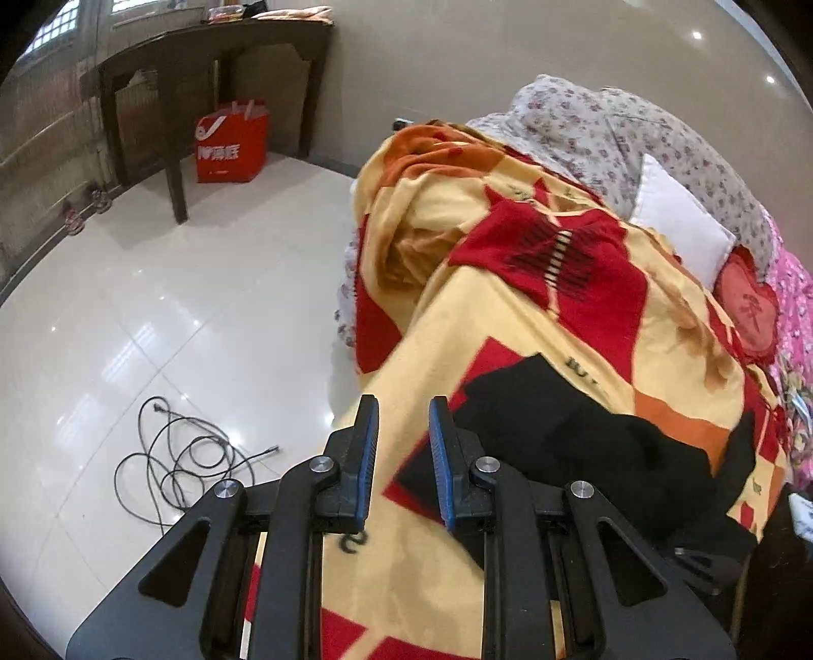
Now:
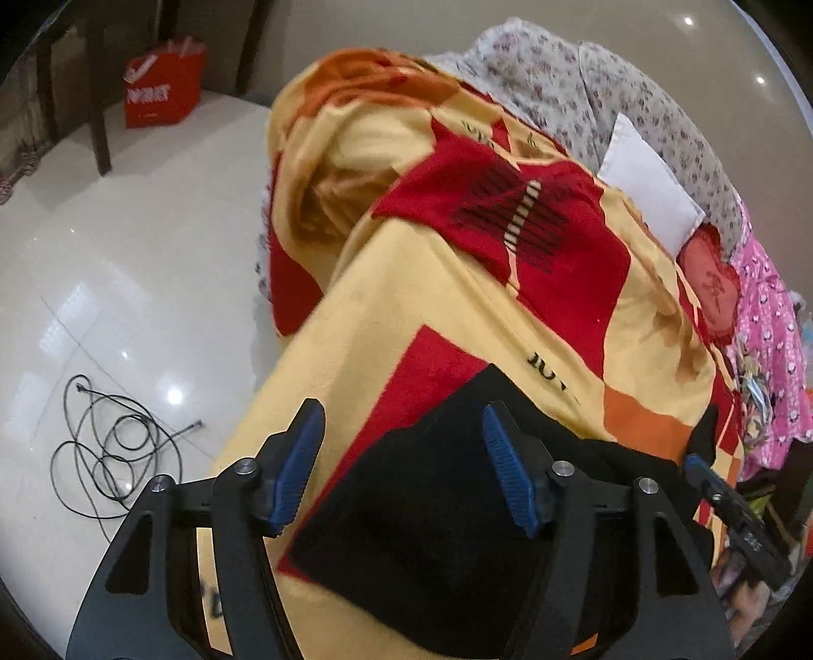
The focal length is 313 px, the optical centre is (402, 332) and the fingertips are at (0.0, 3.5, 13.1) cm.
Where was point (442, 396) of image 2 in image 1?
[502, 382]
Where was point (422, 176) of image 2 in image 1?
[482, 233]
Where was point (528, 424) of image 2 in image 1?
[565, 405]
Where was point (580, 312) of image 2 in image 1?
[609, 330]
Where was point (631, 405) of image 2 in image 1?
[663, 408]
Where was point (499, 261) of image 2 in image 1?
[542, 294]
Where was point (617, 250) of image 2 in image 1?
[637, 279]
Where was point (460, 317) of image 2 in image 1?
[515, 334]
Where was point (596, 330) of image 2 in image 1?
[624, 345]
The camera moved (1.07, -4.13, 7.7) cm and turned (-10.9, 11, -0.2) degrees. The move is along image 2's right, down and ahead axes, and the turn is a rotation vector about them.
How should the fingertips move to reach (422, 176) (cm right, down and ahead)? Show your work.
Match in image 1: (482, 233)
Lens distortion: small
Corrected for the turn = (482, 233) rotated by (10.9, -11, 0.2) degrees = (424, 167)
Disparity in y = 167 - 176 = -9 px, too small to triangulate
Depth by eye: about 23.3 cm
Right of the camera: about 1.6 cm
Down from the camera: about -12.7 cm
Offset = (right, down, depth) - fingertips = (1.6, -12.7, 23.3) - (0.0, 3.5, 13.1) = (1.6, -16.2, 10.2) cm
Is that point where the fingertips would close? no
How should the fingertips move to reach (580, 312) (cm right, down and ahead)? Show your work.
Match in image 1: (609, 330)
Lens distortion: too large to triangulate
Depth by eye: about 25.8 cm
Right of the camera: about 16.6 cm
Down from the camera: about -1.8 cm
Offset = (right, down, depth) - fingertips = (16.6, -1.8, 25.8) - (0.0, 3.5, 13.1) = (16.6, -5.3, 12.7) cm
Is that point where the fingertips would close? no
